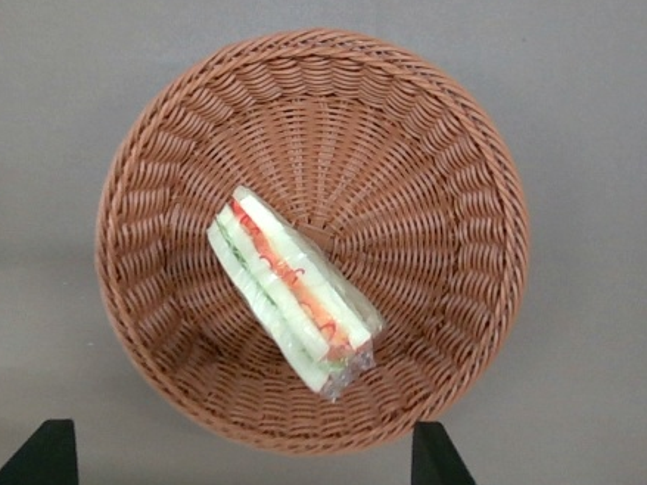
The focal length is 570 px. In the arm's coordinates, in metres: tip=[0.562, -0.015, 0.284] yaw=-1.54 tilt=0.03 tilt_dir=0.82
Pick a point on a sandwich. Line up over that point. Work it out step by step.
Sandwich: pixel (291, 291)
Spot straight below the gripper: (276, 286)
Offset right in the picture ≈ 0.010 m
Offset up in the picture ≈ -0.002 m
Picture right, in the arm's axes = (cos(yaw), sin(yaw)) = (cos(-1.54), sin(-1.54)) = (0.031, -1.000)
Picture up, in the arm's axes = (-sin(yaw), cos(yaw)) = (1.000, 0.031)
Move = offset right × picture right + offset up × picture up = 0.010 × (0.031, -1.000) + (-0.002) × (1.000, 0.031) = (-0.002, -0.010) m
New position = tip + move = (0.562, -0.015) + (-0.002, -0.010) = (0.560, -0.025) m
Distance to move = √((-0.002)² + (-0.010)²) = 0.010 m
Lined up to begin with (within 0.02 m)? 0.010 < 0.02, so yes
